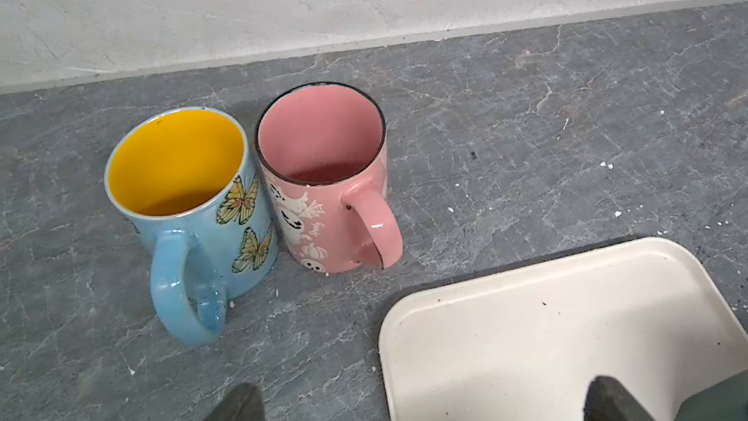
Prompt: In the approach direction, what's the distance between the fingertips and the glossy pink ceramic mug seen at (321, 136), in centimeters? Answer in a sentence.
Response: The forward offset of the glossy pink ceramic mug seen at (321, 136) from the gripper's fingertips along the tool axis is 26.8 cm.

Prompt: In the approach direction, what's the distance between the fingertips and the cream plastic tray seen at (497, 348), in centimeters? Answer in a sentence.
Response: The forward offset of the cream plastic tray seen at (497, 348) from the gripper's fingertips along the tool axis is 18.4 cm.

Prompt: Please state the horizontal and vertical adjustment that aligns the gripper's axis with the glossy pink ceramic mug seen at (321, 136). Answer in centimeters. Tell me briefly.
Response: Move 7.7 cm to the left and 7.0 cm down.

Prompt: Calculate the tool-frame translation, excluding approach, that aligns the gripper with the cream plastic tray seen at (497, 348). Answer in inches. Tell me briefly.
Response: Move 2.2 in to the right and 7.6 in down.

